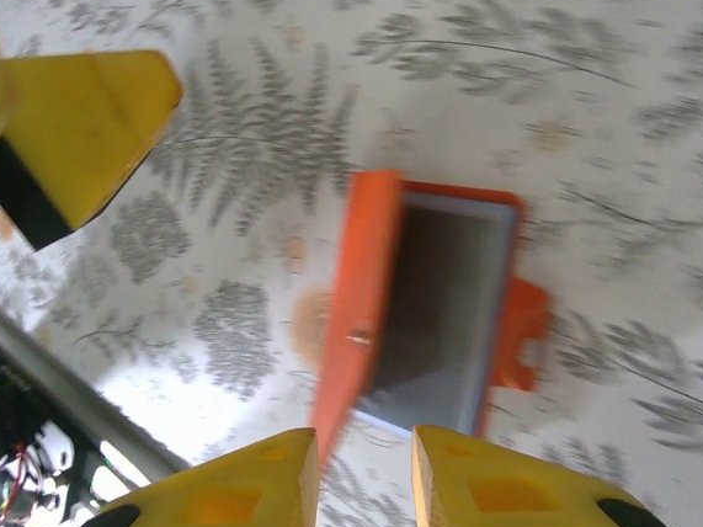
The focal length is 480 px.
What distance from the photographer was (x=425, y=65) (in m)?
0.192

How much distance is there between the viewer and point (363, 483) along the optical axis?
213 mm

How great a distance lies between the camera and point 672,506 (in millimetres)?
151

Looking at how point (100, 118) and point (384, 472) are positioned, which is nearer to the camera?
point (100, 118)

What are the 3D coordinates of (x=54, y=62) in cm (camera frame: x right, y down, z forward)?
(-8.8, -5.9, 14.2)

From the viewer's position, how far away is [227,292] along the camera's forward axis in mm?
256

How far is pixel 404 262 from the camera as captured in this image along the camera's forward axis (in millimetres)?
189

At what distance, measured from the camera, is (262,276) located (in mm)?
242

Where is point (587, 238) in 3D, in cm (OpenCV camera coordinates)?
(8.1, -0.9, 16.2)

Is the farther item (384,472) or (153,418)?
(153,418)

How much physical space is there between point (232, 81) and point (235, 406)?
0.559ft

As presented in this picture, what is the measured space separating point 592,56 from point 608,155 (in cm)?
3.4

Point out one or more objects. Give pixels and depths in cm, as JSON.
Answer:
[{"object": "card holder", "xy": [437, 304], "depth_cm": 18.2}]

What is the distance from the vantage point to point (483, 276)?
17.3 centimetres

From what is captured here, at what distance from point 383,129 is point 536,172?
0.066 meters

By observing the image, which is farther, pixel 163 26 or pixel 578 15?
pixel 163 26

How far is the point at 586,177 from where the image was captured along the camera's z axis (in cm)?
16.2

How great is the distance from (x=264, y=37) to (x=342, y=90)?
0.057m
